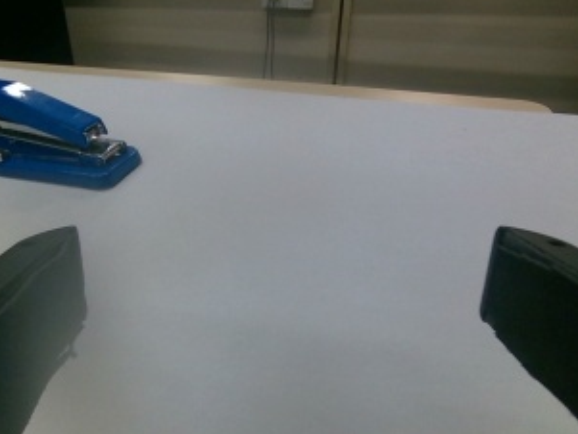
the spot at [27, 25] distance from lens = 42in
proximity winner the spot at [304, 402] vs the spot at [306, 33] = the spot at [304, 402]
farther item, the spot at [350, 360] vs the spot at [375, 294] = the spot at [375, 294]
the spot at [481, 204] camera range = 10in
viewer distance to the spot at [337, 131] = 14in
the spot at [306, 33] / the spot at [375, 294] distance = 56in
